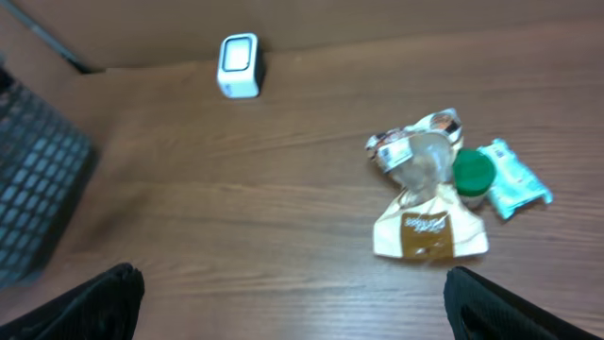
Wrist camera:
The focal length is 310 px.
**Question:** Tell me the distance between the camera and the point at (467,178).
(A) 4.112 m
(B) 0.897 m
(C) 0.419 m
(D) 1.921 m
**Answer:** C

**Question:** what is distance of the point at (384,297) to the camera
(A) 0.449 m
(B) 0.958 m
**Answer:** A

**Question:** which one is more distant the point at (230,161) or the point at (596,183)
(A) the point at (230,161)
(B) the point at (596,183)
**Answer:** A

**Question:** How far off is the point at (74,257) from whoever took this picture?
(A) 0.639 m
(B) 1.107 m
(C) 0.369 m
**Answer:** A

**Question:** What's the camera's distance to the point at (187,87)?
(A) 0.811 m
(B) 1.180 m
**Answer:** A

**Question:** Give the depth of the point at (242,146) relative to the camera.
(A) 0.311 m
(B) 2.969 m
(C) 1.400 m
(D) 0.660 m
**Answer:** D

